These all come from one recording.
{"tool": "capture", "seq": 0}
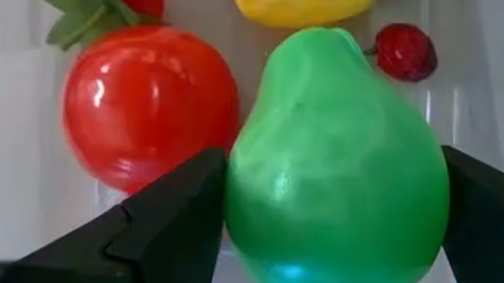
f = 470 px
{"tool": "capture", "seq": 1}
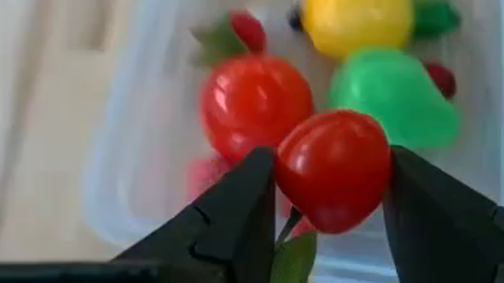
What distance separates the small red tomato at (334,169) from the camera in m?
0.093
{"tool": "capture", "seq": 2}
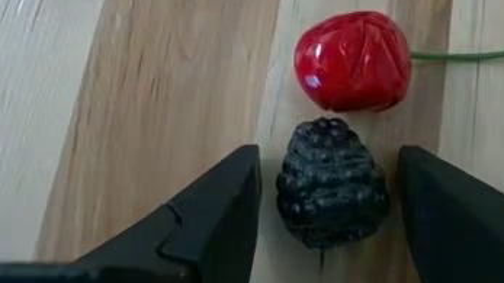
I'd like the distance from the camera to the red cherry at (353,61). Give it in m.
0.098
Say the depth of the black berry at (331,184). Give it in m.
0.095
